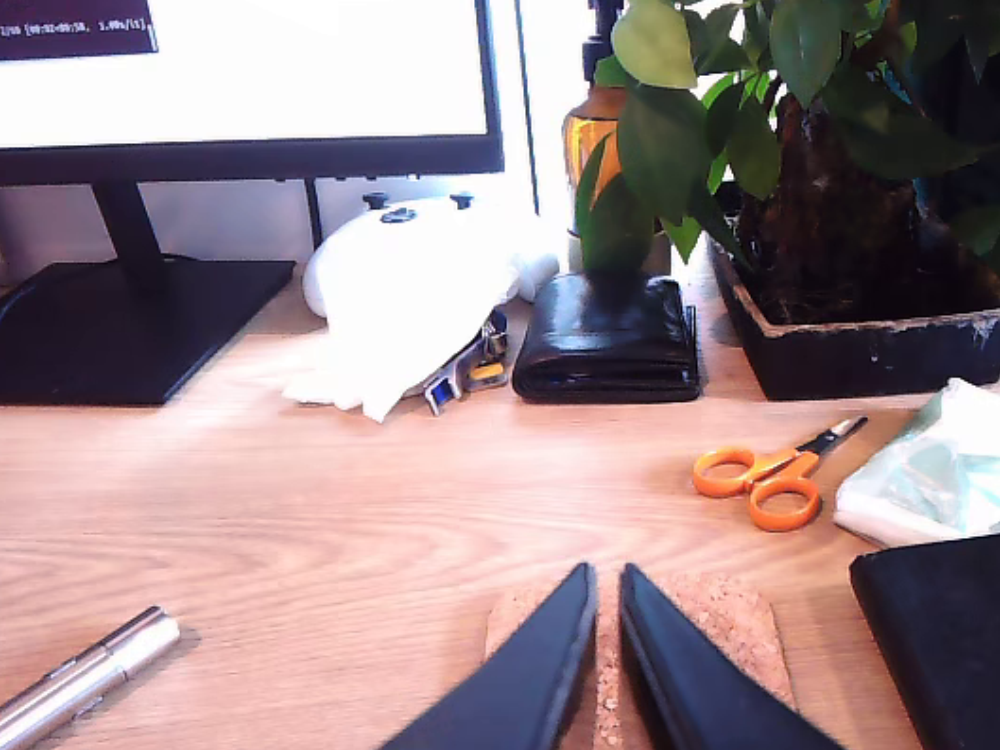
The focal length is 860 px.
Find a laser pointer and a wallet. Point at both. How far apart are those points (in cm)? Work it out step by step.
Laser pointer: pixel (70, 690), depth ≈ 27.5 cm
Wallet: pixel (609, 339), depth ≈ 43.3 cm
Difference across the image ≈ 21.5 cm
Depth difference = 43.3 - 27.5 = 15.8 cm
Straight-line distance = √(difference across the image² + depth difference²) = √(21.5² + 15.8²) = 26.7 cm
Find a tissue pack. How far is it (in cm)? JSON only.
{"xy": [959, 467], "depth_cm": 32.7}
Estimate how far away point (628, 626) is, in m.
0.109
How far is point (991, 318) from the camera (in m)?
0.392
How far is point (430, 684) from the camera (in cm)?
28.3
